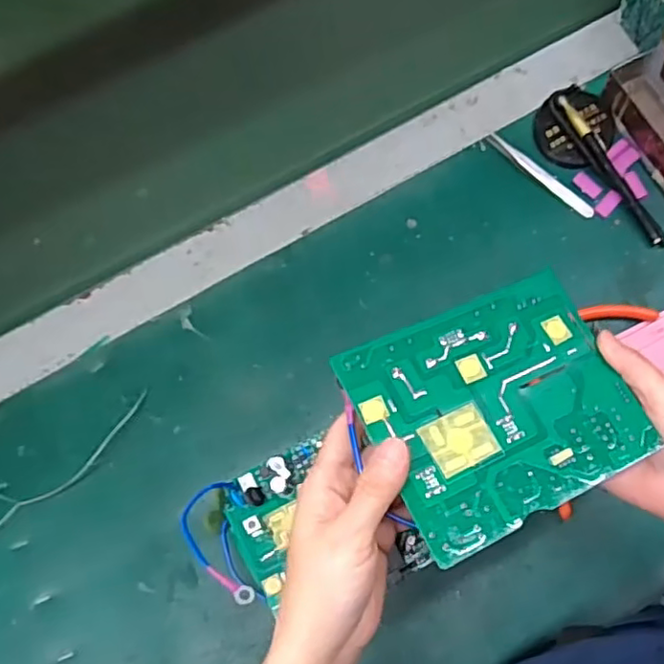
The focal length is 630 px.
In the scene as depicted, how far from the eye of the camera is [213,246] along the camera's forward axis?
0.56 metres

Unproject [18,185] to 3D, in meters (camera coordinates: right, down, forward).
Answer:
(-0.237, -0.109, 0.596)

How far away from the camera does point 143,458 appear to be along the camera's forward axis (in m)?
0.51

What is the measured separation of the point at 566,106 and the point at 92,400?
17.74 inches

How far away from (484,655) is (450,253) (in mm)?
317

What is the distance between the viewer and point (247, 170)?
0.60 m

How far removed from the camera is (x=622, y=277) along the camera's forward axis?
495 millimetres

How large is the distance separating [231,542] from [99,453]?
130 millimetres

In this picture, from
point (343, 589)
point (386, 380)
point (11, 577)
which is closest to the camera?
point (343, 589)

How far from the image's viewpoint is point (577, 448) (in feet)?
0.94

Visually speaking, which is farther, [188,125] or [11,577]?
[188,125]

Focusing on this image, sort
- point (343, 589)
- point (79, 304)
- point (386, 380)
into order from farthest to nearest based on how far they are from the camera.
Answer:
point (79, 304) > point (386, 380) > point (343, 589)

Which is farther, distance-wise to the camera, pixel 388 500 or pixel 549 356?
pixel 549 356

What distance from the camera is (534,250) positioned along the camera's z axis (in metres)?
0.52

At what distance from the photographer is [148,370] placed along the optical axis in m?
0.54

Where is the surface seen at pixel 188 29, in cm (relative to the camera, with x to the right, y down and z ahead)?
(-11.0, -25.6, 63.1)

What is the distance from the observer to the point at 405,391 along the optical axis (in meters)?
0.30

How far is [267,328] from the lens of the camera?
1.744 ft

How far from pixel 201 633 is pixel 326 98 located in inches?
17.56

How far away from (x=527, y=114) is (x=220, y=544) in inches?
16.94

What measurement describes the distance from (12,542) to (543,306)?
0.42 metres

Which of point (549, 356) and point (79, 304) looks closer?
point (549, 356)

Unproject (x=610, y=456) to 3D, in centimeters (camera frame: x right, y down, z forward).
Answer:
(13.8, 6.2, 28.2)
